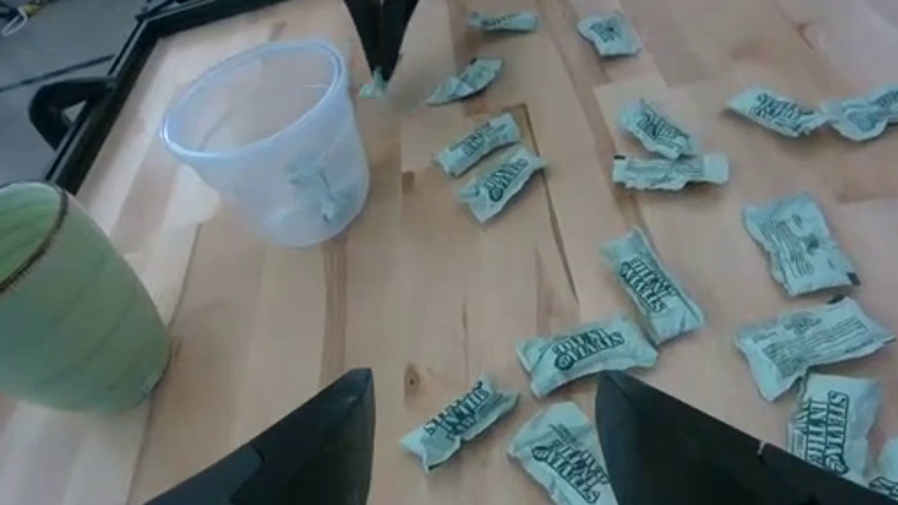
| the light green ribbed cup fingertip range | 8.3 in. |
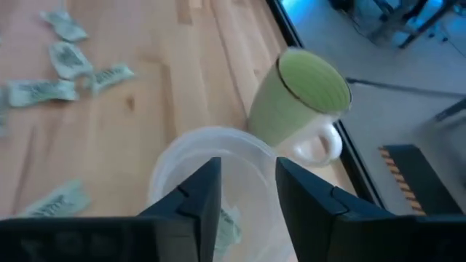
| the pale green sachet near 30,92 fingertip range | 9.5 in. |
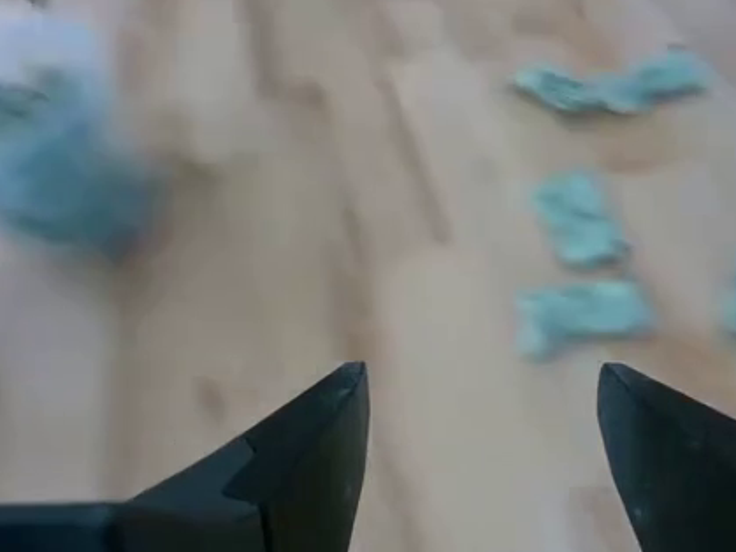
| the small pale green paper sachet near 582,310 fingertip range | 5.8 in. |
